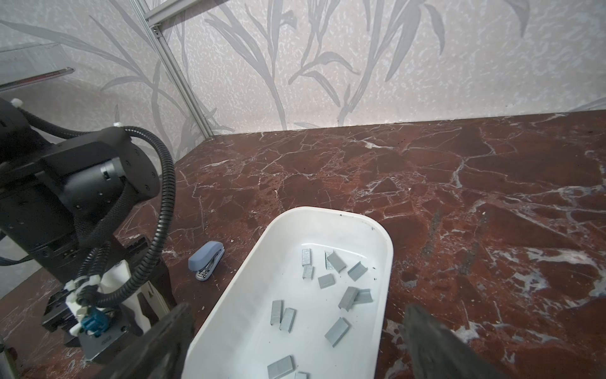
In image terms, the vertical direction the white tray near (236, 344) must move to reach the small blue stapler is up.
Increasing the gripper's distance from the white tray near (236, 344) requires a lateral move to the right.
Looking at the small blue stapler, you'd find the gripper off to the right in this shot.
